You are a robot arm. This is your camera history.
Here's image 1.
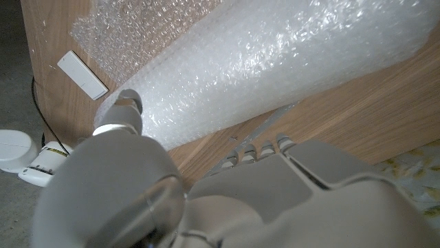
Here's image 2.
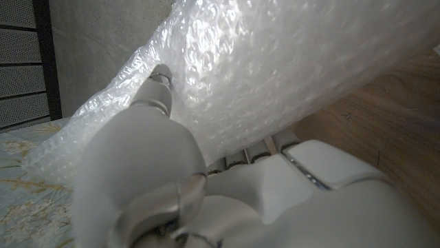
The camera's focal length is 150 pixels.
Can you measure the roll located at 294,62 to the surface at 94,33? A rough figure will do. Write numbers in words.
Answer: one hundred thirty-five centimetres
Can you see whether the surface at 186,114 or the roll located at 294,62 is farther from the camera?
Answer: the surface at 186,114
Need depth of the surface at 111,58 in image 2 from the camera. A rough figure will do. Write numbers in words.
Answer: one hundred two centimetres
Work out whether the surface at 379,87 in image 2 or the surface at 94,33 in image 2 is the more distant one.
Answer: the surface at 94,33 in image 2
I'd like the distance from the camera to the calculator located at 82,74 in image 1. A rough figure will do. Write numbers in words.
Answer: thirty-one centimetres
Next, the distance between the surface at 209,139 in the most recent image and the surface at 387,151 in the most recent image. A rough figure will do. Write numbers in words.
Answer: twenty-five centimetres
